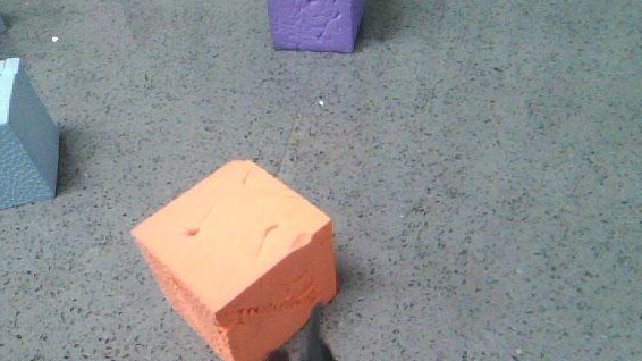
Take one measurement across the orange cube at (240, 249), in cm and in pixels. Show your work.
Actual size ≈ 8.1 cm
Endpoints: (186, 191), (306, 320)
Size in the image = √((306 − 186)² + (320 − 191)²) = 176 px
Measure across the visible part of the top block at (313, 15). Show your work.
Actual size ≈ 6.4 cm
Endpoints: (269, 15), (361, 15)
Size in the image = 361 − 269 = 92 px
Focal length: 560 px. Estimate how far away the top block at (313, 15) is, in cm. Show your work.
Distance from the camera = focal length × actual size / size in the image = 560 × 6.4 / 92 = 39.0 cm
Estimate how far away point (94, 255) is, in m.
0.308
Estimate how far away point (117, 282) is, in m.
0.295
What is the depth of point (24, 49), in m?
0.450
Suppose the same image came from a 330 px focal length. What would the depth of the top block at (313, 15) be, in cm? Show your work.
Distance from the camera = focal length × actual size / size in the image = 330 × 6.4 / 92 = 23.0 cm
